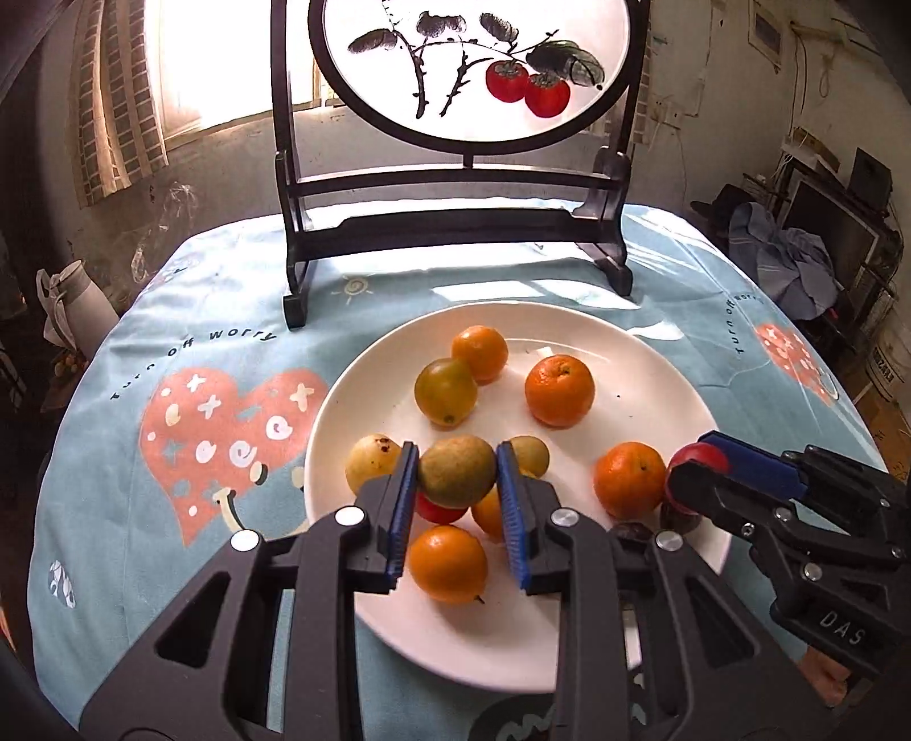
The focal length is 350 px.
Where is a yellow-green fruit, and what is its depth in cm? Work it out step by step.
Pixel: (446, 393)
Edge pixels: (433, 361), (460, 424)
Span in pixels = sqrt((460 - 433)**2 + (424 - 361)**2) = 69 px
Real span ~ 4.1 cm
Depth = focal length * real span / span in pixels = 350 * 4.1 / 69 = 20.8 cm
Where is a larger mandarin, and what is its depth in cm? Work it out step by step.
Pixel: (558, 391)
Edge pixels: (559, 354), (559, 428)
Span in pixels = 428 - 354 = 74 px
Real span ~ 4.7 cm
Depth = focal length * real span / span in pixels = 350 * 4.7 / 74 = 22.2 cm
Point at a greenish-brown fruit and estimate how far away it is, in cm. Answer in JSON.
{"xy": [456, 471], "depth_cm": 10.5}
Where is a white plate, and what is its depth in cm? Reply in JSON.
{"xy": [654, 375], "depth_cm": 23.1}
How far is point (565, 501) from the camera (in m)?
0.185
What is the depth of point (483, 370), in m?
0.230
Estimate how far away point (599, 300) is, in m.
0.337
